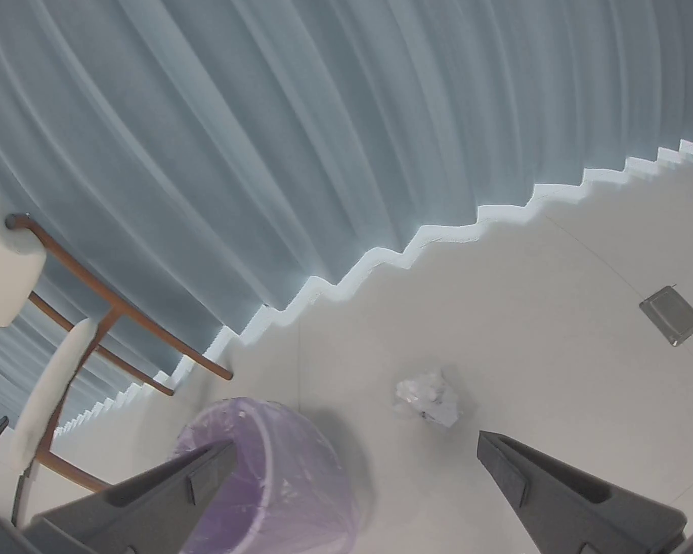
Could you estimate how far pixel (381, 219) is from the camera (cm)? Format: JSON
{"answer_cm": 71.4}
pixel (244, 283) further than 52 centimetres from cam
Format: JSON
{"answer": true}
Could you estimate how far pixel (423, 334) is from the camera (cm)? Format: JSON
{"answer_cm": 55.6}
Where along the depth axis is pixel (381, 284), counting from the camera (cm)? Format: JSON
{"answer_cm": 74.6}
